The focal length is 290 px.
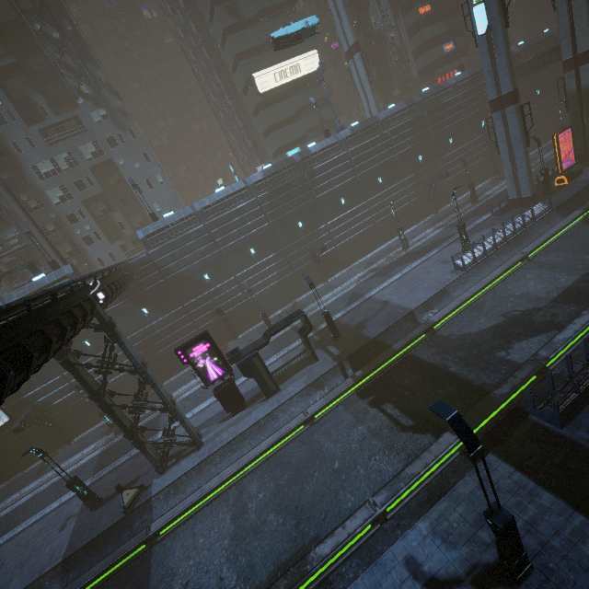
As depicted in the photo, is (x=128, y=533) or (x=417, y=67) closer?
(x=128, y=533)

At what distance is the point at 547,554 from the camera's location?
26.6ft

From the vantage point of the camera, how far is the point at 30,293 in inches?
998

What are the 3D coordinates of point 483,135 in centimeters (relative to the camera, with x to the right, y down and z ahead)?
(2567, -2155, 3997)

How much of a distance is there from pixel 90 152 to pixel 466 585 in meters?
48.5

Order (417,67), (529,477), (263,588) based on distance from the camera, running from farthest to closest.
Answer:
(417,67)
(263,588)
(529,477)

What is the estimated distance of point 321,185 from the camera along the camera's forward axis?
108 ft

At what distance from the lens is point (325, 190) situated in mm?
33031

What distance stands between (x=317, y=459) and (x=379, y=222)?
28.9m

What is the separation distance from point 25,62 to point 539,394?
195 ft

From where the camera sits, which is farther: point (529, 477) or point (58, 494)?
point (58, 494)

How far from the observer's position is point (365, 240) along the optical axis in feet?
119

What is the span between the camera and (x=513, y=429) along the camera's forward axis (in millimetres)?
11875

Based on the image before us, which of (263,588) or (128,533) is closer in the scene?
(263,588)

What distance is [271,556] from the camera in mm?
12250

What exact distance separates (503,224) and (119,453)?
35770mm

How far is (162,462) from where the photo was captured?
707 inches

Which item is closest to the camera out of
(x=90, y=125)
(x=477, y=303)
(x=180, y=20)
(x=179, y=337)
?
(x=477, y=303)

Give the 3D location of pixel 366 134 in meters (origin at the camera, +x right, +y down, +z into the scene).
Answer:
(8.39, -18.54, 34.19)

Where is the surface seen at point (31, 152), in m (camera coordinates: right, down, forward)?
(-30.59, -16.55, 34.28)

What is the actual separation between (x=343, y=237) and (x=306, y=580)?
30.2 metres

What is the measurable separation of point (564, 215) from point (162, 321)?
3749 cm

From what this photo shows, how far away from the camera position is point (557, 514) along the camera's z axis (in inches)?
342
